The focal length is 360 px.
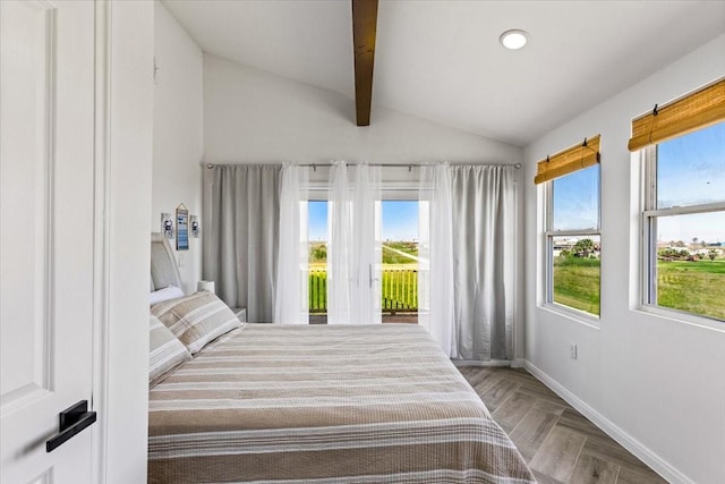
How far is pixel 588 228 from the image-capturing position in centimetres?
292

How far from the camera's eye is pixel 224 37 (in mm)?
3330

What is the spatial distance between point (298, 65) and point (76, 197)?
10.3 ft

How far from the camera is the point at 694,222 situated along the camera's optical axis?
2.06 metres

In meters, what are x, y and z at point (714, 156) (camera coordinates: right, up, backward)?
(1.89, 0.46, -1.93)

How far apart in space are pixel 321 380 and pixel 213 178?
2.79 meters

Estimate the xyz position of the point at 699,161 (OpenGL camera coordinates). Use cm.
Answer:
(189, 45, -201)

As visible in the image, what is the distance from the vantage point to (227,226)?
3707 mm

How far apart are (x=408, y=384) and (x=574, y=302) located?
2.14m

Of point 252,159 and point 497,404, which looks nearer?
point 497,404

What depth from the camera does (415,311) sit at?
3938 millimetres

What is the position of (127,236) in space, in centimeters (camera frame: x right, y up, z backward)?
(-62, 1, -94)

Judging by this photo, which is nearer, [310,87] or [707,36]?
[707,36]

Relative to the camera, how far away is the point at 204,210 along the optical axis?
149 inches

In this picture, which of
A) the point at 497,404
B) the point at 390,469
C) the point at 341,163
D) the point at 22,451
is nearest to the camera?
the point at 22,451

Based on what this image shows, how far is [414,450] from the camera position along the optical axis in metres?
1.35

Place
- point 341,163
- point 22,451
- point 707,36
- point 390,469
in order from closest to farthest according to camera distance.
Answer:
point 22,451
point 390,469
point 707,36
point 341,163

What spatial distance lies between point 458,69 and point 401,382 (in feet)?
7.60

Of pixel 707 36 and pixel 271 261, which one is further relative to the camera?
pixel 271 261

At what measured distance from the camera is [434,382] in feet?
5.60

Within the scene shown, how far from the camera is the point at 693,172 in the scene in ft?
6.70

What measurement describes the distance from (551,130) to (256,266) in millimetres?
3146

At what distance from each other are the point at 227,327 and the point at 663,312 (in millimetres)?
2834
